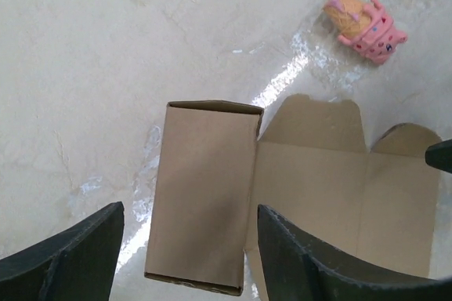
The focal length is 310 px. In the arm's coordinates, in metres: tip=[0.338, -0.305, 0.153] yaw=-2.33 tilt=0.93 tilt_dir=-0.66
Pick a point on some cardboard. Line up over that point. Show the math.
Cardboard: pixel (207, 158)
Spot straight below the gripper: (200, 204)
Gap right in the image ≈ 0.004 m
Gap up in the image ≈ 0.028 m
Image right, in the arm's axes = (cos(yaw), sin(yaw)) = (cos(-2.33), sin(-2.33)) = (-0.688, -0.725)
Image up, in the arm's axes = (-sin(yaw), cos(yaw)) = (0.725, -0.688)
Move = gap right * image right + gap up * image up = 0.004 * (-0.688, -0.725) + 0.028 * (0.725, -0.688) = (0.018, -0.022) m
Target = tip + move = (0.338, -0.305) + (0.018, -0.022) = (0.356, -0.327) m
Length of the move = sqrt(0.018^2 + (-0.022)^2) = 0.028 m
Already lined up (within 0.02 m)? 0.028 >= 0.02, so no
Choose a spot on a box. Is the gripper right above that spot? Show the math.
Box: pixel (367, 203)
Spot straight below the gripper: (200, 204)
Gap right in the image ≈ 0.136 m
Gap up in the image ≈ -0.005 m
Image right, in the arm's axes = (cos(yaw), sin(yaw)) = (cos(-2.33), sin(-2.33)) = (-0.688, -0.725)
Image up, in the arm's axes = (-sin(yaw), cos(yaw)) = (0.725, -0.688)
Move = gap right * image right + gap up * image up = 0.136 * (-0.688, -0.725) + (-0.005) * (0.725, -0.688) = (-0.097, -0.095) m
Target = tip + move = (0.338, -0.305) + (-0.097, -0.095) = (0.241, -0.400) m
Length of the move = sqrt((-0.097)^2 + (-0.095)^2) = 0.136 m
Lined up (within 0.02 m)? 0.136 >= 0.02, so no
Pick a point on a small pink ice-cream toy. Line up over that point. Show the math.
Small pink ice-cream toy: pixel (367, 29)
Spot straight below the gripper: (200, 204)
Gap right in the image ≈ 0.128 m
Gap up in the image ≈ 0.138 m
Image right, in the arm's axes = (cos(yaw), sin(yaw)) = (cos(-2.33), sin(-2.33)) = (-0.688, -0.725)
Image up, in the arm's axes = (-sin(yaw), cos(yaw)) = (0.725, -0.688)
Move = gap right * image right + gap up * image up = 0.128 * (-0.688, -0.725) + 0.138 * (0.725, -0.688) = (0.012, -0.188) m
Target = tip + move = (0.338, -0.305) + (0.012, -0.188) = (0.350, -0.493) m
Length of the move = sqrt(0.012^2 + (-0.188)^2) = 0.188 m
Already lined up (within 0.02 m)? 0.188 >= 0.02, so no
